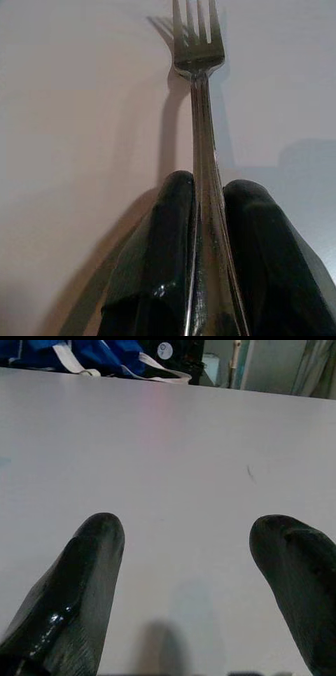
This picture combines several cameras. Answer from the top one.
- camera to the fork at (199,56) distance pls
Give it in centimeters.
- Approximately 13.8 centimeters.
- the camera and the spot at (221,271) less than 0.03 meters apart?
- Nope.
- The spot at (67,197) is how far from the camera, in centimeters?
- The spot at (67,197) sits about 11.9 centimeters away.
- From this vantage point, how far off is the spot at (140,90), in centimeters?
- 14.0 centimeters, roughly.
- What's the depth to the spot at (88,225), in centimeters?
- Somewhere near 11.3 centimeters.
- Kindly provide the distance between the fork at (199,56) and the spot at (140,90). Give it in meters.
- I get 0.033 meters.
